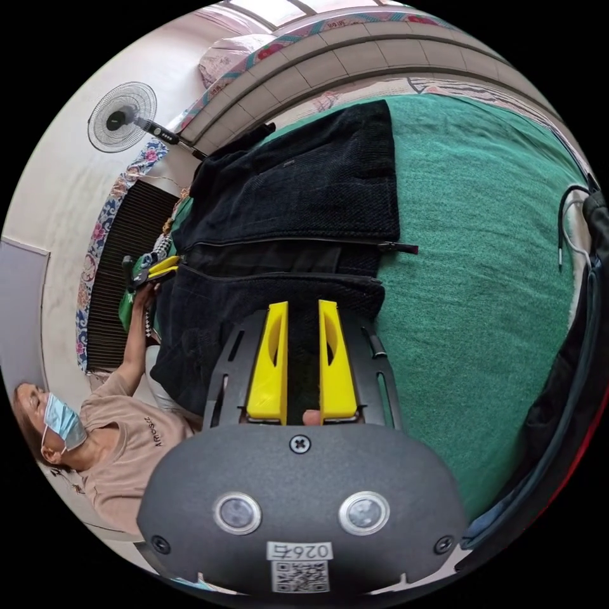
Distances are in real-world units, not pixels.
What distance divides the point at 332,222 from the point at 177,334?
0.392 m

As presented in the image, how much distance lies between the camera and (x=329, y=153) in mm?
219

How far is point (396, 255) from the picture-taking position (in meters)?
0.167

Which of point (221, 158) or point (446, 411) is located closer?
point (446, 411)

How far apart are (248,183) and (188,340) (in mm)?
357

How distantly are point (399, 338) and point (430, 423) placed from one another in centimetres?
9.3

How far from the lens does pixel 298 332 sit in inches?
7.97

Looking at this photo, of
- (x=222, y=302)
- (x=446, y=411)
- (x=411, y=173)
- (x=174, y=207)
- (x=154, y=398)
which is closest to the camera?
(x=446, y=411)

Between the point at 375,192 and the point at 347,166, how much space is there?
0.198 feet

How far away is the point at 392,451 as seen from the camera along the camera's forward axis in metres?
0.041

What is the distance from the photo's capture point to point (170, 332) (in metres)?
0.361

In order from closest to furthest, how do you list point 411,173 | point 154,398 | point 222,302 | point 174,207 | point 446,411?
point 446,411 < point 411,173 < point 222,302 < point 154,398 < point 174,207

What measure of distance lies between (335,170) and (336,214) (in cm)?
7.6

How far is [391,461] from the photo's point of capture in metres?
0.038

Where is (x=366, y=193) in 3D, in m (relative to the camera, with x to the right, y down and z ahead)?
(0.073, -0.137, 0.175)

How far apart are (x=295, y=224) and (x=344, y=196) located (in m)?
0.075

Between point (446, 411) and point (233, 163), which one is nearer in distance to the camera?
point (446, 411)

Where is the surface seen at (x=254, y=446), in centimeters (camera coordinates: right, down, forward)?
(-1.5, 4.2, 4.4)

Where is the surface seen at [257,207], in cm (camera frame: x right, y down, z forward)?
(-9.0, -19.6, 30.0)

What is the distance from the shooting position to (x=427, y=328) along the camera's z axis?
14.4 cm

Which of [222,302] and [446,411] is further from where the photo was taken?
[222,302]

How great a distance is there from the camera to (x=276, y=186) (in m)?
0.274

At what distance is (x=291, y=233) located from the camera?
0.228 m
